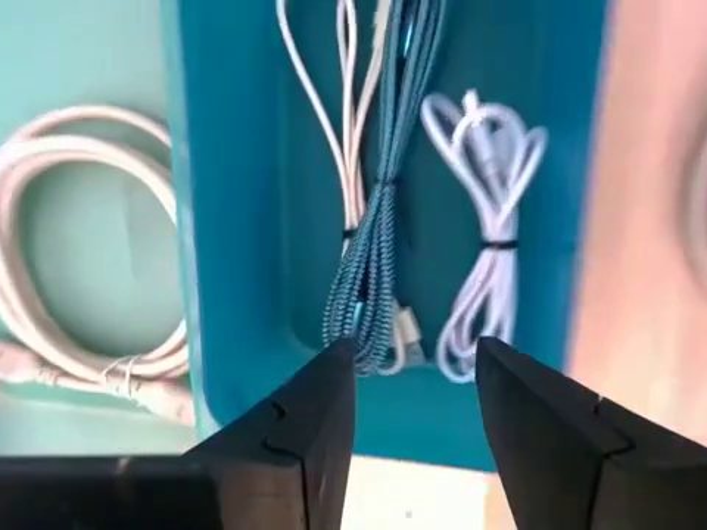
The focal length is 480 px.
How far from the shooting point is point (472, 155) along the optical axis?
18.5cm

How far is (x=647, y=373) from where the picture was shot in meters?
0.21

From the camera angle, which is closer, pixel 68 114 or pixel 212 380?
pixel 212 380

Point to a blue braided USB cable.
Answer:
[377,265]

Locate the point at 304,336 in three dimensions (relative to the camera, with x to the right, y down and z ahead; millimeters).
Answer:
(-24, 35, 232)

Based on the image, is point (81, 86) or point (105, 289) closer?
point (81, 86)

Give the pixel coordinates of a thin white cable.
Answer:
(485, 252)

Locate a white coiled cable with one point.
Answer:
(62, 280)

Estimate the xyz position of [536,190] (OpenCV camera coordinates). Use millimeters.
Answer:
(71, -29, 183)

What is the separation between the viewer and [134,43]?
218 millimetres

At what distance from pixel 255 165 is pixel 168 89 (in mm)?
49

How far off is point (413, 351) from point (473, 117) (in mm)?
107

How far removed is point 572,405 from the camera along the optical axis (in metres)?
0.07

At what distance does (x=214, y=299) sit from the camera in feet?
0.57

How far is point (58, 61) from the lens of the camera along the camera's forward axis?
0.747 ft

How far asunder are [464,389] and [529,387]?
0.501 feet

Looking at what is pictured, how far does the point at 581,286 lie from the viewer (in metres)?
0.20

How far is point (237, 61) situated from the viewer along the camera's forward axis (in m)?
0.17

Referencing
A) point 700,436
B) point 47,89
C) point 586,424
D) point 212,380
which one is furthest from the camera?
point 47,89

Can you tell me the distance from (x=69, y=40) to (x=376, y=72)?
0.481 ft
